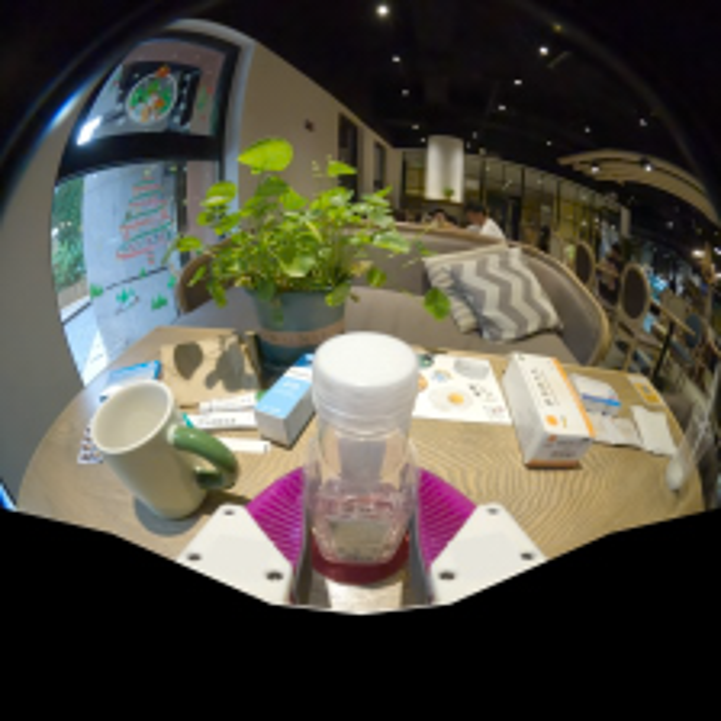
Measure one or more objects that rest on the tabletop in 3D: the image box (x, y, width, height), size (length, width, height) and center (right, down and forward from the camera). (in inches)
1. blue white box: [254, 354, 61, 93], [3.9, 1.6, 1.7], [-2.7, 1.8, 11.6] in

